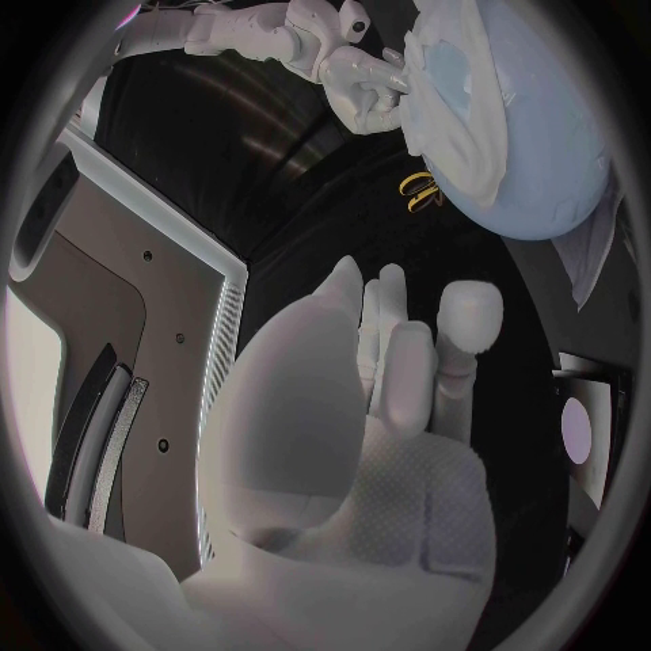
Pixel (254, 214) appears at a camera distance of 51.9 in.
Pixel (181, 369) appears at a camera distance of 40.7 in.
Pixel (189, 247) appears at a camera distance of 47.9 in.
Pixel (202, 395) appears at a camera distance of 44.0 in.
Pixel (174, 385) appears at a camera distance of 38.2 in.
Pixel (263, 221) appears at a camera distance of 54.1 in.
